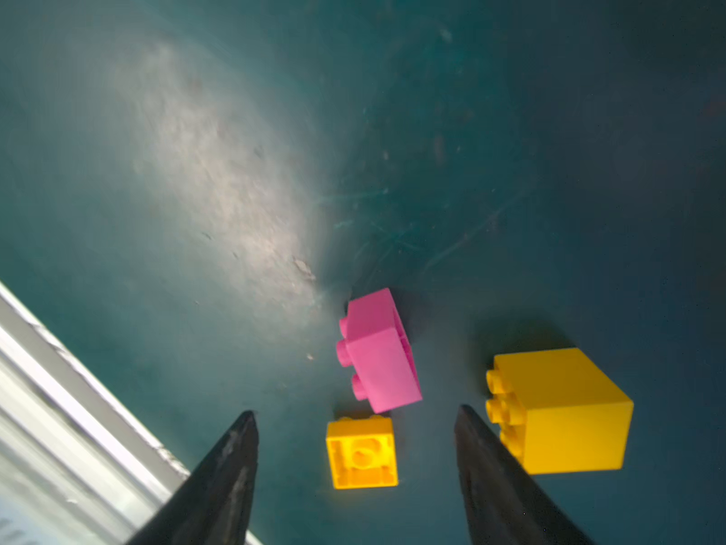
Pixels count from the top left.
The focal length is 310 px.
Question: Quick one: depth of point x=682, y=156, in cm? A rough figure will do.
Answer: Close to 12 cm.

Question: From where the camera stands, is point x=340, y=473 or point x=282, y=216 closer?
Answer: It's point x=282, y=216.

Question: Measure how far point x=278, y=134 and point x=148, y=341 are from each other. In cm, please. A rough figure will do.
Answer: It's about 11 cm.

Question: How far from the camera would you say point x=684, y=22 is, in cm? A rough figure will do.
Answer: It's roughly 10 cm from the lens.

